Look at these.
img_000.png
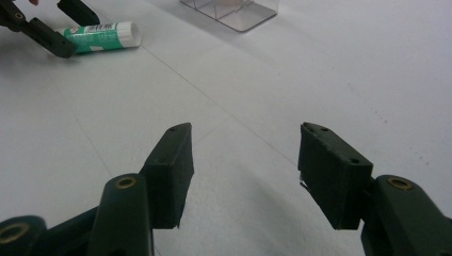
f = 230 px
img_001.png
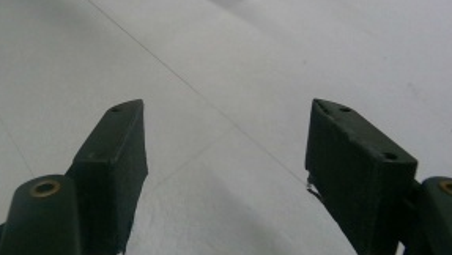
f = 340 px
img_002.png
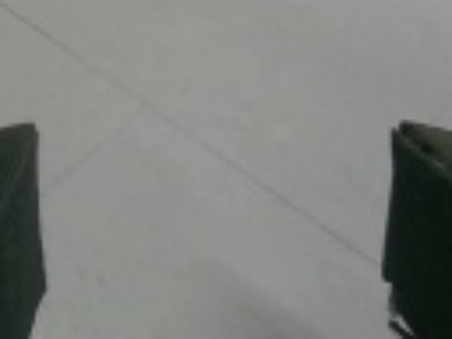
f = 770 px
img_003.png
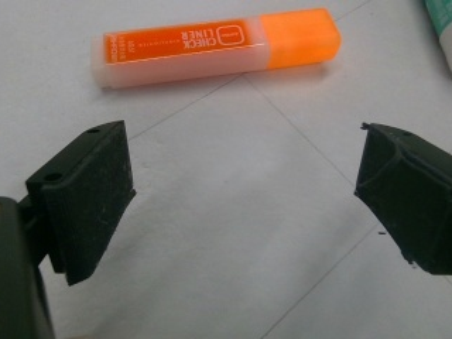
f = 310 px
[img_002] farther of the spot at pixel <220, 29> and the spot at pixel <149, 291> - the spot at pixel <220, 29>
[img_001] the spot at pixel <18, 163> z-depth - 163 mm
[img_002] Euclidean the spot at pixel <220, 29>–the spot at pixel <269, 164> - 42 mm
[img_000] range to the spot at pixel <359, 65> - 199 mm
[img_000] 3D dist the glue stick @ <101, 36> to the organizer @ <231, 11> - 141 mm
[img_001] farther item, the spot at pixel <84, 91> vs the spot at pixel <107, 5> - the spot at pixel <107, 5>
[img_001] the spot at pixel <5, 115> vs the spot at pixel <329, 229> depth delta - 33 mm
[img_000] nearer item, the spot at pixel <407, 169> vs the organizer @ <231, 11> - the spot at pixel <407, 169>
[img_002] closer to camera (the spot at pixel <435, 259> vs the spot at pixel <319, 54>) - the spot at pixel <435, 259>
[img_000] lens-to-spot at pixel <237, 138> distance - 165 mm
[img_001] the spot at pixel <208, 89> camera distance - 191 mm
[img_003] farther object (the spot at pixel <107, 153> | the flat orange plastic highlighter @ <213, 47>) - the flat orange plastic highlighter @ <213, 47>
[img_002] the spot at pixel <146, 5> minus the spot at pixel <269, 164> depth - 31 mm
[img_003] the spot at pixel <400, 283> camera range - 116 mm
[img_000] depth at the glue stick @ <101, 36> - 234 mm
